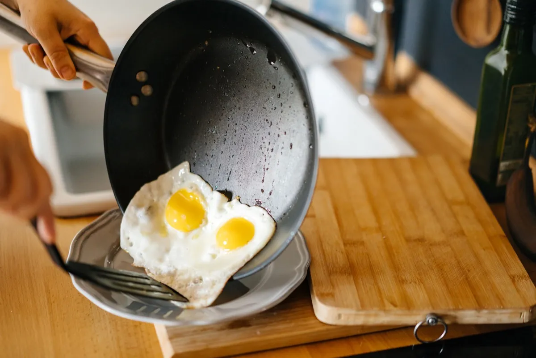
Give me the direct distance from the spatula @ 113,277 to the plate @ 166,312. Give it in cm. Digits only.

6.2

Along its longest axis, how long is the plate @ 166,312, in cm? Digits only.

23.7

Does the fried egg stretch wider than 9.1 cm? Yes or no?

yes

